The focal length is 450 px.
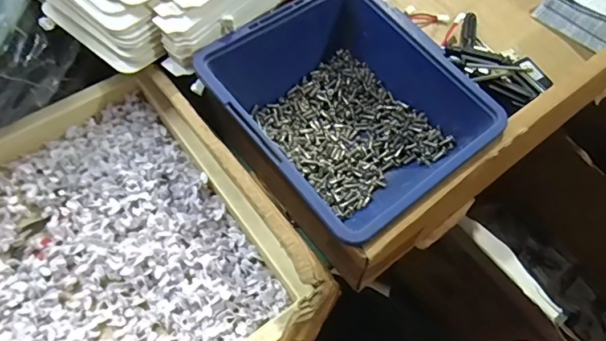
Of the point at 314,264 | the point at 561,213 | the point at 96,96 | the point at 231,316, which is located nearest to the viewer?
the point at 314,264

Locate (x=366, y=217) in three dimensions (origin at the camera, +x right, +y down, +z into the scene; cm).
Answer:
(3.6, 2.7, 25.6)

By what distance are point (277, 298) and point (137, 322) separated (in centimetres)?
7.3

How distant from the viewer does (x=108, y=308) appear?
0.239 m

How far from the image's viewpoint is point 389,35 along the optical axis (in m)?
0.282

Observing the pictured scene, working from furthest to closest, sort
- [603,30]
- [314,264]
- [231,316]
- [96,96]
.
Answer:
[603,30] > [96,96] > [231,316] > [314,264]

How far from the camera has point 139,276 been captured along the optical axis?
9.51 inches

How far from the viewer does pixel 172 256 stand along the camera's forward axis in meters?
0.245

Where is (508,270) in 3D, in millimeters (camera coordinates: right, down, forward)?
(301, 147, 650)

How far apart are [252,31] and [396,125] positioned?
0.352ft

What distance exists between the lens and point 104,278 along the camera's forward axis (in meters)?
0.245

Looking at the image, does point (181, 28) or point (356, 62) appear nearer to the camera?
point (181, 28)

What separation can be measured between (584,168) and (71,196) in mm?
789

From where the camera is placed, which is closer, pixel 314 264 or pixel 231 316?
pixel 314 264

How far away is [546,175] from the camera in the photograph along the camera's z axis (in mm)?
816

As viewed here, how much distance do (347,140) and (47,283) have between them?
0.187 metres

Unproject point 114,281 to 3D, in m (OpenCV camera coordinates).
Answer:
(-0.100, 0.059, 0.244)

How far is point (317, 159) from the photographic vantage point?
0.280 meters

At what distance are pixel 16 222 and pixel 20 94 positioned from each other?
7.3cm

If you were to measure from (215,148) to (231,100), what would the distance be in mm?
27

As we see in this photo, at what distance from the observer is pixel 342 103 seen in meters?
0.304

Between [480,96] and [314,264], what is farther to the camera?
[480,96]

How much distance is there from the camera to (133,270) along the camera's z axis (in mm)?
240
